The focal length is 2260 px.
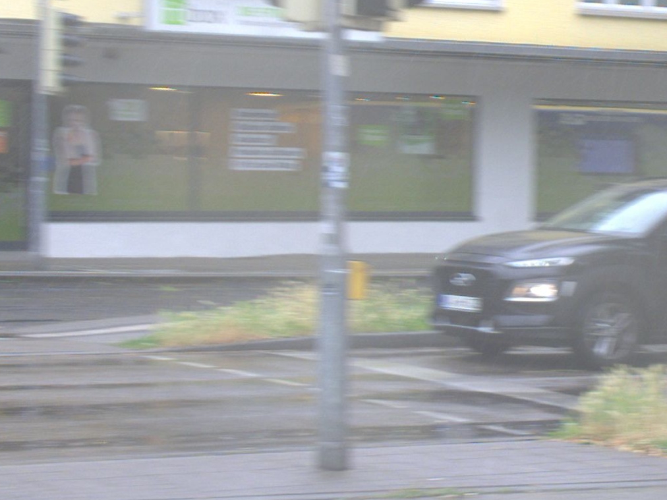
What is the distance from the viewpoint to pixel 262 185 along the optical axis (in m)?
35.3

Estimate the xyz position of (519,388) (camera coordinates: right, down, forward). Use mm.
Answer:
(1353, 1002, 16384)

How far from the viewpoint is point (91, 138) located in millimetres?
33805

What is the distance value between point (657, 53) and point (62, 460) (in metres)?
28.1

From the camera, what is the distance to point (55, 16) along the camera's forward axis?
33.3m

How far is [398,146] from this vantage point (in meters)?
36.3

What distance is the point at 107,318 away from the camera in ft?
73.9

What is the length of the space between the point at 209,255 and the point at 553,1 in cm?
766

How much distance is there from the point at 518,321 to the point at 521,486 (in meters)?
6.46

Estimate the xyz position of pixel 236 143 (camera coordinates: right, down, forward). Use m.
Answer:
(-1.73, -1.90, 40.58)

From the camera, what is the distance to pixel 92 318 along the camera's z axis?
2217cm

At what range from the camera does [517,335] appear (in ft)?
57.8

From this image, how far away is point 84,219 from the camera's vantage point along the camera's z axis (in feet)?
111

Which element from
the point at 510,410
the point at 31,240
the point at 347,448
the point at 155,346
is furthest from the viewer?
the point at 31,240

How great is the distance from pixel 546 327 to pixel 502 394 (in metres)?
1.67

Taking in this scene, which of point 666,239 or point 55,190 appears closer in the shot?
point 666,239

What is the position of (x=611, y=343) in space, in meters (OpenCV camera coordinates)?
(2.17, 0.73, 17.62)

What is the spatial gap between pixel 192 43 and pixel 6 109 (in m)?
2.88

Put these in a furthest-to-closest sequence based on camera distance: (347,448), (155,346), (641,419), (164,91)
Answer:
(164,91) → (155,346) → (641,419) → (347,448)

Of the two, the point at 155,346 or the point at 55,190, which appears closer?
the point at 155,346

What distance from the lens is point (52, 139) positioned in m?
33.5

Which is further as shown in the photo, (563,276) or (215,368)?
(215,368)

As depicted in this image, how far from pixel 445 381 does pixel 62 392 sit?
2.89 m
